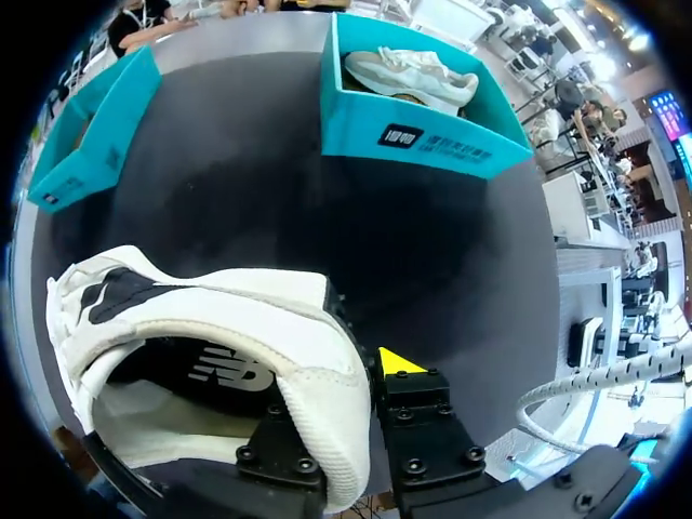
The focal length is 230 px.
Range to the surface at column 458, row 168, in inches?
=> 15.1 in
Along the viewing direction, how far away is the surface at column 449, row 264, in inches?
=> 14.6 in
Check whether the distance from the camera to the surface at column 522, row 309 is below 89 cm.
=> yes
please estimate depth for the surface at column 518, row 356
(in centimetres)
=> 41.1 cm
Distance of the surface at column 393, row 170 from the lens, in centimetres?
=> 36.1 cm
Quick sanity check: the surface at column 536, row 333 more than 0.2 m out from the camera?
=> yes
